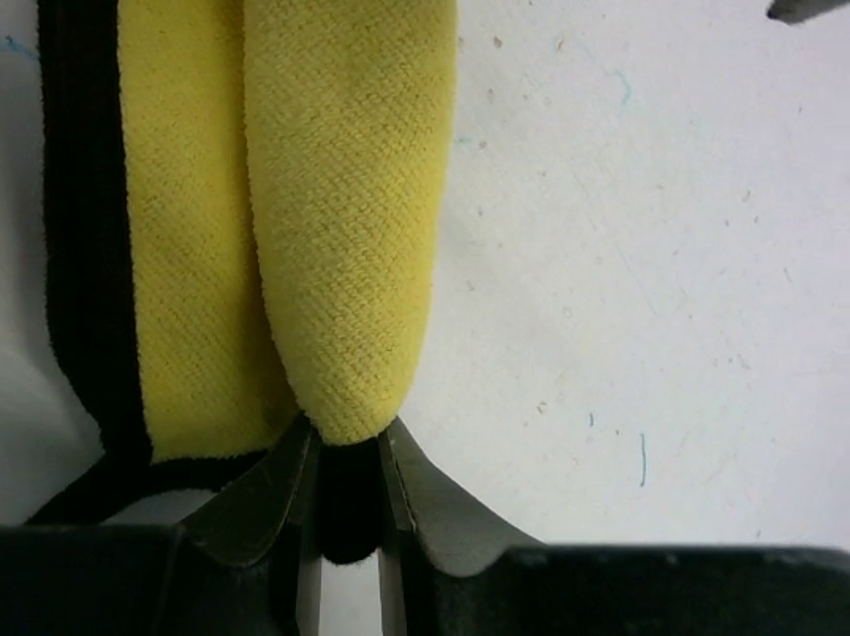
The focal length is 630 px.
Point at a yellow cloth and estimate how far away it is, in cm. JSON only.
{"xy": [334, 100], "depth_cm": 11.2}
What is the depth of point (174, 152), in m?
0.122
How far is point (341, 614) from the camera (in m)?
0.185
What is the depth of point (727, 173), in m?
0.276
